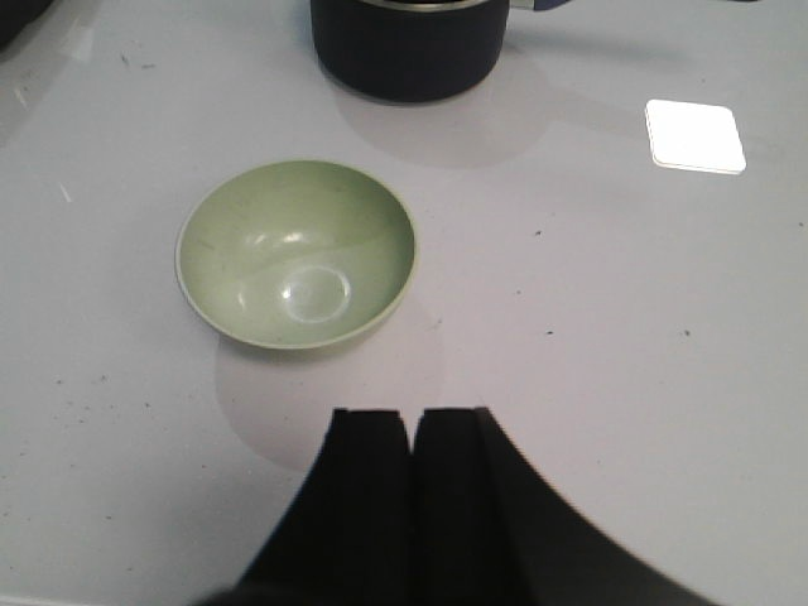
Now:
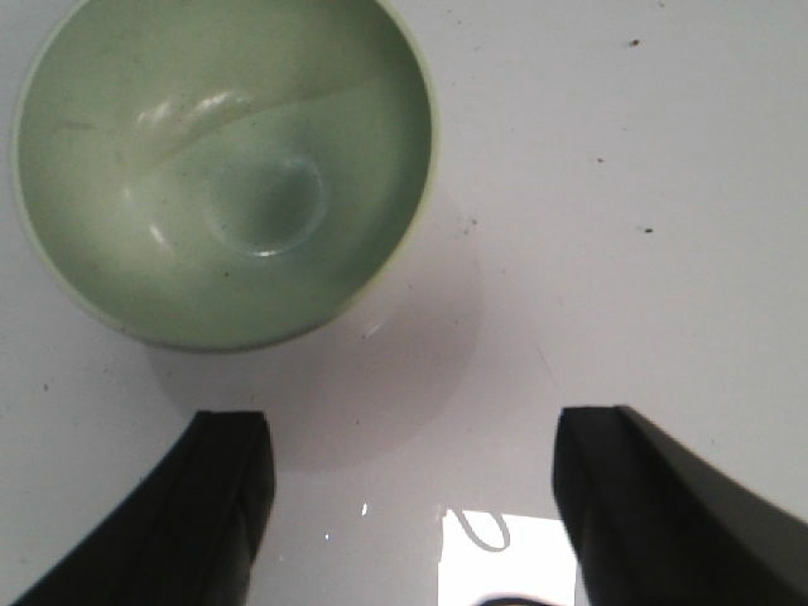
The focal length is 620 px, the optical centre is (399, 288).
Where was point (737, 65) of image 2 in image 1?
[603, 247]
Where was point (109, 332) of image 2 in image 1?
[198, 371]
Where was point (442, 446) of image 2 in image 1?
hidden
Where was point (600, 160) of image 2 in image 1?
[518, 292]
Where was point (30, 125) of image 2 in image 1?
[189, 234]
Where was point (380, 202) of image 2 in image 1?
[382, 298]
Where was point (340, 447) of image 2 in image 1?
hidden
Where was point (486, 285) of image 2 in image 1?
[447, 358]
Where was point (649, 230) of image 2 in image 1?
[549, 332]
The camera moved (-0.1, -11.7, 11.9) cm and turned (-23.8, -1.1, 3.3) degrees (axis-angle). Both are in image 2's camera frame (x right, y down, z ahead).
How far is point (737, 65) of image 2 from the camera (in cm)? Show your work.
Same point in image 1: (603, 247)
Lens distortion: small
Corrected for the turn = (603, 247) rotated by (23.8, 1.1, -3.3) degrees = (633, -52)
Parallax in y = -52 − 65 = -117 px
Pixels from centre = -52 − 288 = -340 px
Depth = (focal length × move down − pixels from centre × move ahead) / parallax = (620 × (-11.7) − (-340) × 11.9) / (-117) = (-7254 − (-4046)) / (-117) = -3208 / (-117) = 27.4 cm
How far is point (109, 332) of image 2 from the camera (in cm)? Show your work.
Same point in image 1: (198, 371)
Lens distortion: small
Corrected for the turn = (198, 371) rotated by (23.8, 1.1, -3.3) degrees = (203, 120)
Parallax in y = 120 − 332 = -212 px
Pixels from centre = 120 − 288 = -168 px
Depth = (focal length × move down − pixels from centre × move ahead) / parallax = (620 × (-11.7) − (-168) × 11.9) / (-212) = (-7254 − (-1999.2)) / (-212) = -5254.8 / (-212) = 24.8 cm
